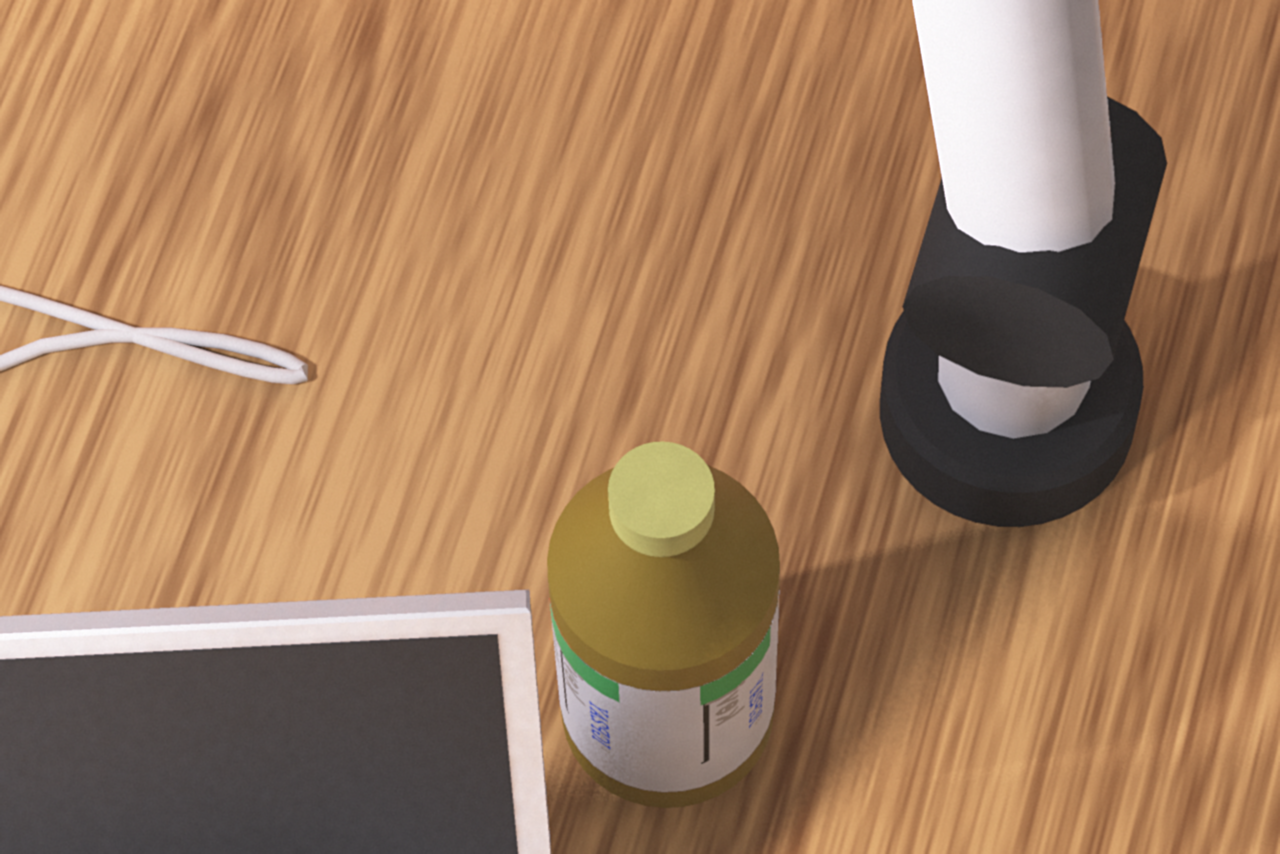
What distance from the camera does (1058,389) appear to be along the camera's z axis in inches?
45.76

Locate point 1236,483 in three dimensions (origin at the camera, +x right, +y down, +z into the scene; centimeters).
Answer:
(19.8, 1.9, 121.8)

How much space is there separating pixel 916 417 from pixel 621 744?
0.152 meters

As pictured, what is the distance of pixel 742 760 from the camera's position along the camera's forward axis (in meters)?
1.160

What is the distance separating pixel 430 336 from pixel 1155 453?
0.810 feet

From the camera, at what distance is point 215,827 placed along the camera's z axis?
3.384 feet

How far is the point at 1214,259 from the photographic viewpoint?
4.117ft

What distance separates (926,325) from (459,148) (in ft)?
0.763

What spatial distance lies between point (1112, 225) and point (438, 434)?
0.845 ft

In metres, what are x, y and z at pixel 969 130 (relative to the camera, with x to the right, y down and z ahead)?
(0.092, -0.083, 1.028)

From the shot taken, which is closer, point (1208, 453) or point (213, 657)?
point (213, 657)

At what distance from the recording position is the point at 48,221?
126.9cm

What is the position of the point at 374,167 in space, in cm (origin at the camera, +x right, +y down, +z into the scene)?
(-9.2, -9.0, 127.7)

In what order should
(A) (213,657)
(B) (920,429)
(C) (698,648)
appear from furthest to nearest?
(B) (920,429) → (C) (698,648) → (A) (213,657)

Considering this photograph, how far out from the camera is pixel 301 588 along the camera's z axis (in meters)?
1.207

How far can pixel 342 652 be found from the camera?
3.203 feet

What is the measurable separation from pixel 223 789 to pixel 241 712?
0.035 m

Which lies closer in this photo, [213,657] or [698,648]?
[213,657]

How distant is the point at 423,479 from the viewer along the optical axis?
4.015 ft

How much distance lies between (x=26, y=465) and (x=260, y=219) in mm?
119

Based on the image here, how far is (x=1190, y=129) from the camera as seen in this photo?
127.7 centimetres

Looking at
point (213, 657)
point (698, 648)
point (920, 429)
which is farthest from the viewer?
point (920, 429)
